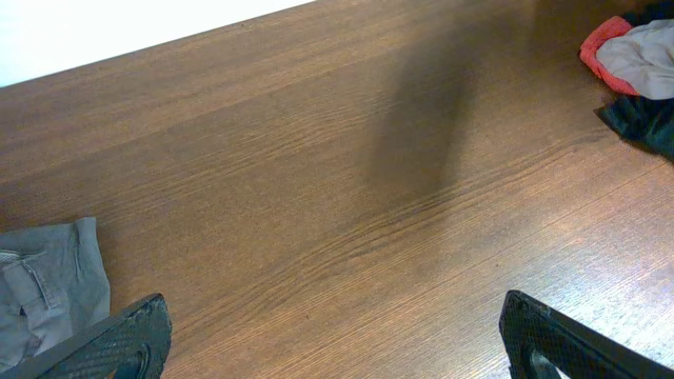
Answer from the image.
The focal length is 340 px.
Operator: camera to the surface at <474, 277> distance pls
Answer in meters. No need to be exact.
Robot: 0.42 metres
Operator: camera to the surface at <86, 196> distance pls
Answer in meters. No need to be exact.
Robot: 0.41 metres
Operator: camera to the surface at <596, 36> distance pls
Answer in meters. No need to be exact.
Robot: 0.60 metres
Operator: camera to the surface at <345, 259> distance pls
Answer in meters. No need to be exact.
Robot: 0.41 metres
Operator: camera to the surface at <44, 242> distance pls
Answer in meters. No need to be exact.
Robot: 0.37 metres
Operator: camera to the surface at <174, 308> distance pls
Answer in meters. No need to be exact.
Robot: 0.37 metres
